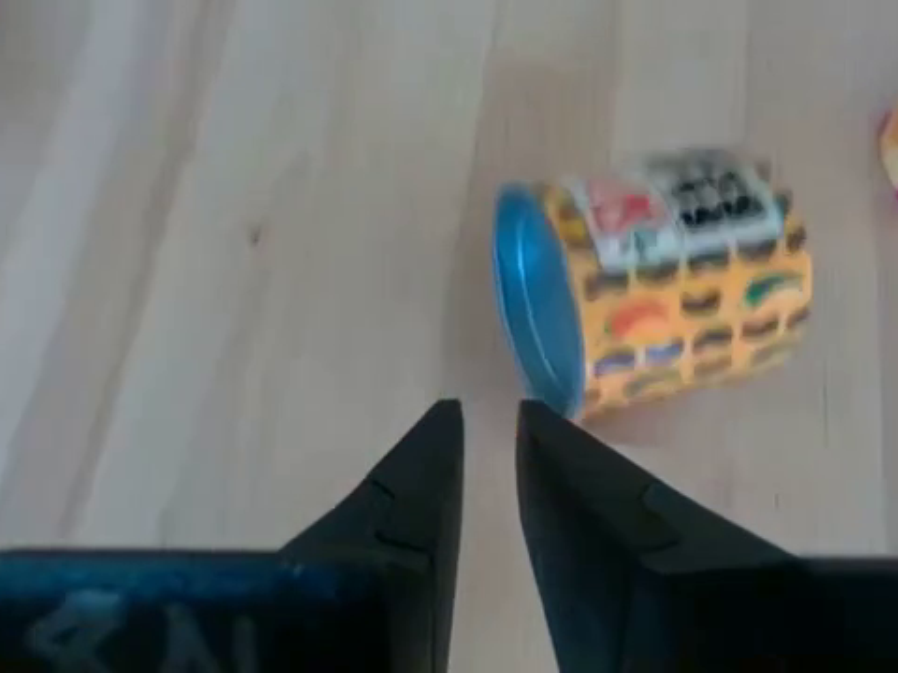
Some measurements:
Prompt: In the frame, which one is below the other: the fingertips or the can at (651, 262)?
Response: the fingertips

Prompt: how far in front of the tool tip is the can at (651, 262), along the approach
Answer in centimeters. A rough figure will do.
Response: 4 centimeters

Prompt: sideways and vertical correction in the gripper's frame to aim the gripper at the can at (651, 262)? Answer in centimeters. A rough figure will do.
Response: right: 4 centimeters / up: 2 centimeters

